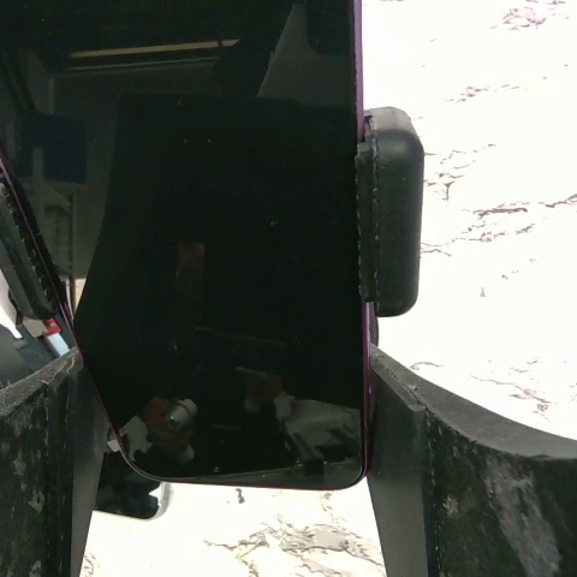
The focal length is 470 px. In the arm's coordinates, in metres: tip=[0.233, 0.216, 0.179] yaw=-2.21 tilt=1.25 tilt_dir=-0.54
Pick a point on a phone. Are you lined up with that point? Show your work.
Phone: pixel (176, 138)
Spot straight below the gripper: (231, 353)
Error right in the image ≈ 0.014 m, ignoring height (the point only appears left of the landing spot because of the viewpoint)
Error up in the image ≈ 0.024 m
Image right, in the arm's axes = (cos(yaw), sin(yaw)) = (cos(-2.21), sin(-2.21)) = (-0.597, -0.803)
Image up, in the arm's axes = (-sin(yaw), cos(yaw)) = (0.803, -0.597)
Move = error right × image right + error up × image up = 0.014 × (-0.597, -0.803) + 0.024 × (0.803, -0.597) = (0.011, -0.026) m
New position = tip + move = (0.233, 0.216) + (0.011, -0.026) = (0.244, 0.190) m
Distance to move = √(0.011² + (-0.026)²) = 0.028 m
Lined up (within 0.02 m)? 0.028 ≥ 0.02, so no
